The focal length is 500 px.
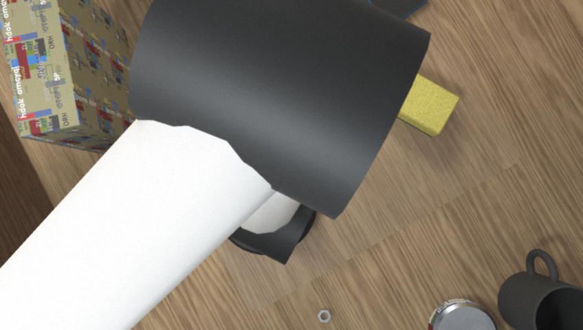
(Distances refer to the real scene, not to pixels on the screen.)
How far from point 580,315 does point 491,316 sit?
10.3 centimetres

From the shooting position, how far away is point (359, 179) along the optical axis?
21.6 cm

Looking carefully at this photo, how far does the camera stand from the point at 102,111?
1.826ft

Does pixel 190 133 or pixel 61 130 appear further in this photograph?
pixel 61 130

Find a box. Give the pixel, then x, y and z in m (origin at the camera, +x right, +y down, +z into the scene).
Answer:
(67, 72), at (-0.219, -0.091, 0.493)

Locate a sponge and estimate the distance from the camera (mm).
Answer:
(427, 106), 667 mm

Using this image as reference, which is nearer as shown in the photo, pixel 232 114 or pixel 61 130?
pixel 232 114

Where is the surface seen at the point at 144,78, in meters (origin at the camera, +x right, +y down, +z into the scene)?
(-0.065, -0.038, 0.222)

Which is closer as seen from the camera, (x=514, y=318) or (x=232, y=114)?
(x=232, y=114)

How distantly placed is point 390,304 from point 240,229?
259mm

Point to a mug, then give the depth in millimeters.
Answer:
[530,293], 611 millimeters

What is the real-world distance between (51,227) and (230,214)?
0.321 feet

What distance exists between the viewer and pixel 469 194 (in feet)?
2.290

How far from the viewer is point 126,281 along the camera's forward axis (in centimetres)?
25.8

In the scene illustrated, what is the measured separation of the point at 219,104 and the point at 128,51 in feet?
1.809

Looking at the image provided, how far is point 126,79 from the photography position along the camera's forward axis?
67.2 cm

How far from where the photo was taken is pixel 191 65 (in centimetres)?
21.5

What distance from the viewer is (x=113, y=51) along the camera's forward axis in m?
0.642

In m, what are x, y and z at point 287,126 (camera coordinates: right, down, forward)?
(-0.002, -0.016, 0.215)

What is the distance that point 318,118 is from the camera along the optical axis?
0.211 m
